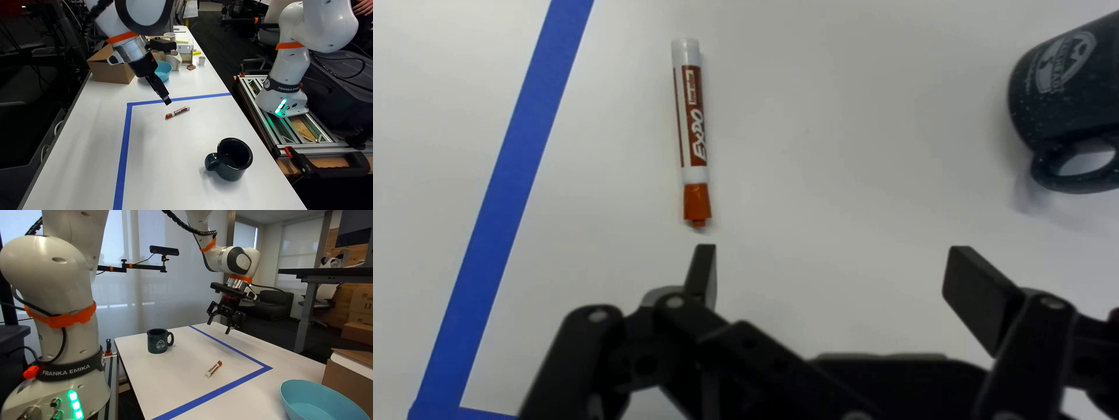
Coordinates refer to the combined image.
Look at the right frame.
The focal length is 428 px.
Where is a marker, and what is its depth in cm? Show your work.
Location: (690, 134)
Edges: (684, 38), (698, 231)
Size in pixels = sqrt((698 - 684)^2 + (231 - 38)^2) = 194 px
Real size ≈ 12.5 cm
Depth = focal length * real size / size in pixels = 428 * 12.5 / 194 = 27.6 cm
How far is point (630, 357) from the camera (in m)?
0.11
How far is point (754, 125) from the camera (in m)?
0.30
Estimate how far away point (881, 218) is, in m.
0.32
